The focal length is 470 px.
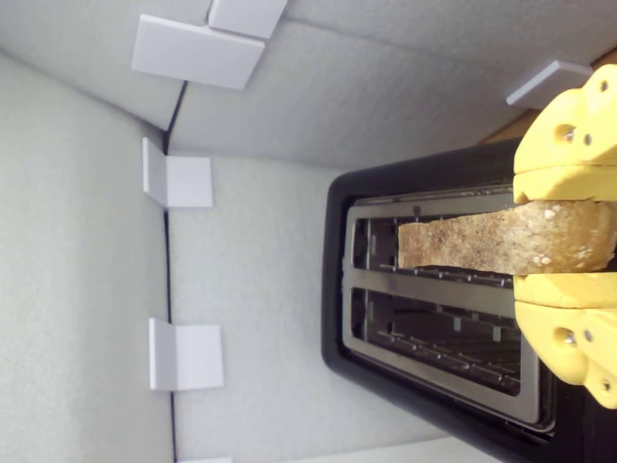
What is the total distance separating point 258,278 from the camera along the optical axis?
62.3 cm

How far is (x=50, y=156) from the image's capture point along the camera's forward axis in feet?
1.440

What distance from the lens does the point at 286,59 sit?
479 millimetres

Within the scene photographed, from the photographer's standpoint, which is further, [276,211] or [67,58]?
[276,211]

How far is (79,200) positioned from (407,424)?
487mm

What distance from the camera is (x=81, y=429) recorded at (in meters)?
0.399

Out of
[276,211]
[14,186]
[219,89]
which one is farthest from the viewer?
[276,211]

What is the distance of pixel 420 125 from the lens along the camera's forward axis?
0.624 meters

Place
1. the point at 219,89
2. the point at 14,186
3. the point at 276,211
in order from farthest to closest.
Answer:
1. the point at 276,211
2. the point at 219,89
3. the point at 14,186

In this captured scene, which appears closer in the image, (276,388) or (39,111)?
(39,111)

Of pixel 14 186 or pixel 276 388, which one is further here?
pixel 276 388

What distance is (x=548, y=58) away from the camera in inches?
20.53

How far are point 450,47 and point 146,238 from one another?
37.4 cm

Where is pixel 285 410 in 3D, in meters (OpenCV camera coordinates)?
(-0.028, 0.214, 0.575)

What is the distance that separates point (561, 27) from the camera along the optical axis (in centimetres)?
47.9

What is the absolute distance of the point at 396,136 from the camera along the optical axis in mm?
644

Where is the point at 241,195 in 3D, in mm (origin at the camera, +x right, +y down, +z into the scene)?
(-90, -50, 647)

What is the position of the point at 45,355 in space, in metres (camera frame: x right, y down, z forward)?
(-0.222, 0.105, 0.390)

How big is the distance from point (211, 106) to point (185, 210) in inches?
5.53

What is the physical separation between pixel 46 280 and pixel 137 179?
0.171 m

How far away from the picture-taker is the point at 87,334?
43.1 centimetres

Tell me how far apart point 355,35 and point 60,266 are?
1.132 feet

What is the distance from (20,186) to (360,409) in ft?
1.522
